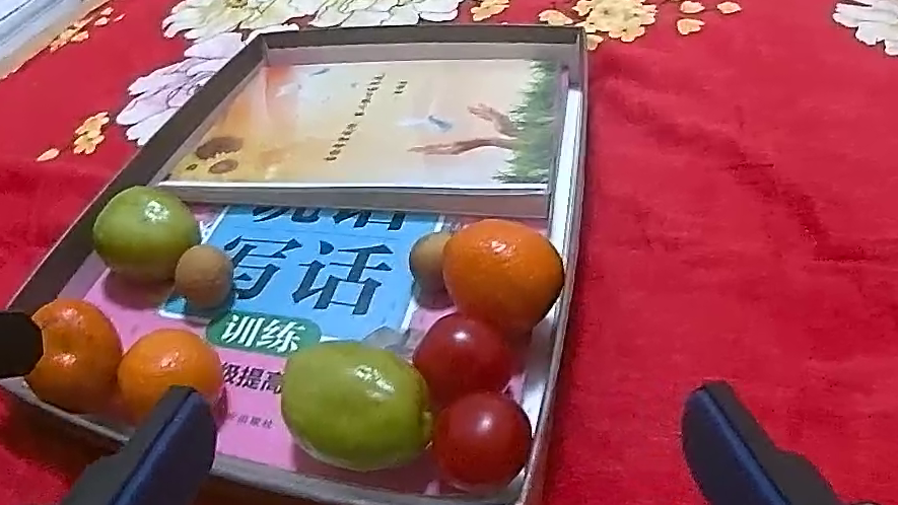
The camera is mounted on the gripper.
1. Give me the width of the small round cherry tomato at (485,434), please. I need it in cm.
2.8 cm
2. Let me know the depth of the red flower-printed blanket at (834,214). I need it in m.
0.242 m
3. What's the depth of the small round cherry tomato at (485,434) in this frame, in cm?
16.8 cm
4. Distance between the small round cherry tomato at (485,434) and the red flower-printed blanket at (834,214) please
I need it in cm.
18.8 cm
